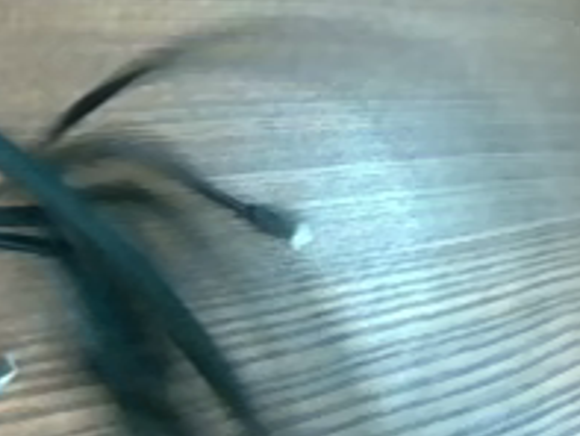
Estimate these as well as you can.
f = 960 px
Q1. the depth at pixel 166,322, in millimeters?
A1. 339 mm

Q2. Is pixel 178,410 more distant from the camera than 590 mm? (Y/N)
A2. N

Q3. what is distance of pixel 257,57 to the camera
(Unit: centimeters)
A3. 36.3 cm

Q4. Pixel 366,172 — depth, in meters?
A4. 0.387 m

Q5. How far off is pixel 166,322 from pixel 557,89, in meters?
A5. 0.225 m

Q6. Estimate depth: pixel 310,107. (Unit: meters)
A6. 0.373 m

